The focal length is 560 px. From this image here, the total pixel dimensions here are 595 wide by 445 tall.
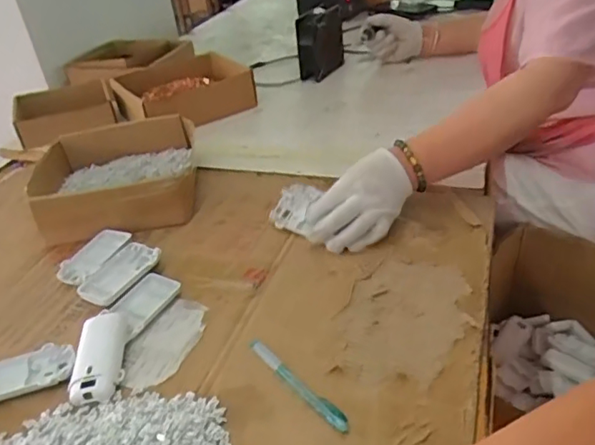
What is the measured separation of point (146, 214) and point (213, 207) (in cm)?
8.5

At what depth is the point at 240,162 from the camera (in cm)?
82.2

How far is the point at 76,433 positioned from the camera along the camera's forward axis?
442 millimetres

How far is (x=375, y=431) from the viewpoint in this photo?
1.472ft

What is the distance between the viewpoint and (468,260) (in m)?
0.610

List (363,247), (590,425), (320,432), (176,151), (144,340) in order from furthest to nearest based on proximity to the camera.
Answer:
(176,151) > (363,247) > (144,340) > (320,432) > (590,425)

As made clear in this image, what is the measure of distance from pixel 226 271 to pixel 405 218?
0.224 meters

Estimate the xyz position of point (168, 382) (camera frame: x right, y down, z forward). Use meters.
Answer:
(-0.116, 0.144, 0.503)

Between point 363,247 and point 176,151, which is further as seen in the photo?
point 176,151

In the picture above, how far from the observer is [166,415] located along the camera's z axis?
1.511 ft

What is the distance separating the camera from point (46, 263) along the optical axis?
66.2 cm

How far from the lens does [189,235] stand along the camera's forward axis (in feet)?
2.235

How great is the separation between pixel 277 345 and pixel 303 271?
4.60 inches

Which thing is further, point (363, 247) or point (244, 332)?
point (363, 247)

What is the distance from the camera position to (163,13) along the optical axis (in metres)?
1.405

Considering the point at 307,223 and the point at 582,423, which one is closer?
the point at 582,423

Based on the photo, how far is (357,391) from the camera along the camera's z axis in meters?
0.477

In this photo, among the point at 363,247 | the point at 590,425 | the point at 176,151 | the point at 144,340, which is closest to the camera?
the point at 590,425

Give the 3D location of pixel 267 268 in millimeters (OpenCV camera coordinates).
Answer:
(-34, 52, 637)

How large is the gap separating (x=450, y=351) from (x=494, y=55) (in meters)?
0.523

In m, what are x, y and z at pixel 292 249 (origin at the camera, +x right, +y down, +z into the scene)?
(-0.005, 0.031, 0.635)

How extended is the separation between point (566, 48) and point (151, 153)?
57.2cm

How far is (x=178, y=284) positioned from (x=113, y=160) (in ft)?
1.019
